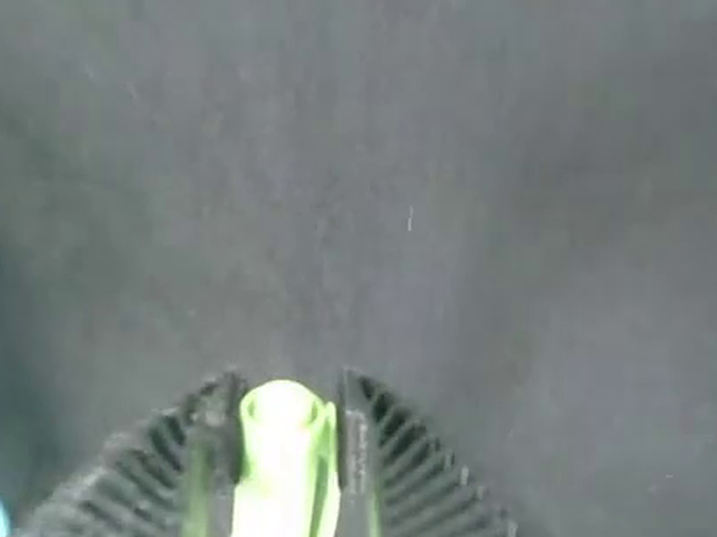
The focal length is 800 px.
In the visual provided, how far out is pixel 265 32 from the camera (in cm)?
19.9

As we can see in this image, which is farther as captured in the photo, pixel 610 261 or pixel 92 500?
pixel 610 261

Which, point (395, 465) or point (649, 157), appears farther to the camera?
point (649, 157)

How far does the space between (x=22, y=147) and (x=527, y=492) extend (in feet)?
0.54

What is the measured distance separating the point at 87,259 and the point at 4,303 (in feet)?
0.09

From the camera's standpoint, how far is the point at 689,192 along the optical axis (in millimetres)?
208

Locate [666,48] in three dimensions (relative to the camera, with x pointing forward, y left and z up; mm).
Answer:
(201, -75, 54)

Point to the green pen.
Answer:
(277, 500)

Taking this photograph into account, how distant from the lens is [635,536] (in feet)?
0.74

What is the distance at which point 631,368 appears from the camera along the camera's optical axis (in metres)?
0.22

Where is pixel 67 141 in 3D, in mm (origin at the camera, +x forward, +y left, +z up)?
(204, 75, 32)

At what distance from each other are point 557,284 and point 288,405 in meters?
0.11

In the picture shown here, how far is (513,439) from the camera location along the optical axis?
0.724ft

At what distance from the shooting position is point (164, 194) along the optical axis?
207 millimetres

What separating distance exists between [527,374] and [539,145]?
0.200 ft

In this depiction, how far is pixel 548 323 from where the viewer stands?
0.703 feet

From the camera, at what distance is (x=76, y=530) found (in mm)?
90
